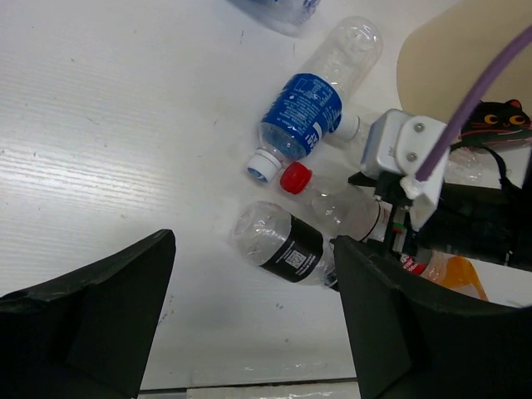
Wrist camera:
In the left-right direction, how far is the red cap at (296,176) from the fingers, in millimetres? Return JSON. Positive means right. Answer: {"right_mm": 35}
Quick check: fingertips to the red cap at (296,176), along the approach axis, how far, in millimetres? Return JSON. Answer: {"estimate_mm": 149}
